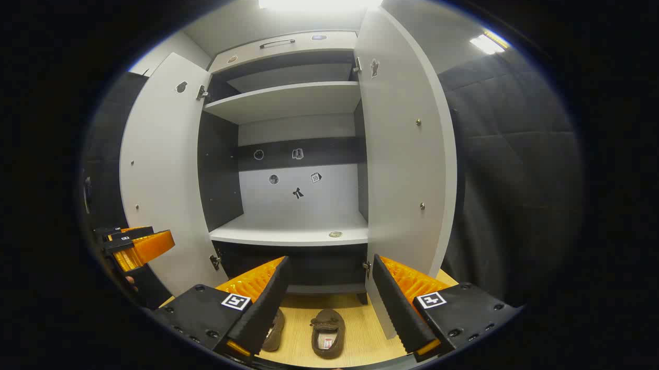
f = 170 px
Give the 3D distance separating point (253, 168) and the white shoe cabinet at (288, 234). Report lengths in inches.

Approx. 15.3 in.

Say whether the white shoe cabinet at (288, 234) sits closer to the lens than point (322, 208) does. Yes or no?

Yes.

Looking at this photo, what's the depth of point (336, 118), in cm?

Approx. 62.6 cm.

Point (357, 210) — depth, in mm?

Approx. 645 mm.

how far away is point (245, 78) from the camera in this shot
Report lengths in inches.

Approx. 16.3 in.

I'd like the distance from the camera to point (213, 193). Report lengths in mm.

Approx. 447 mm.

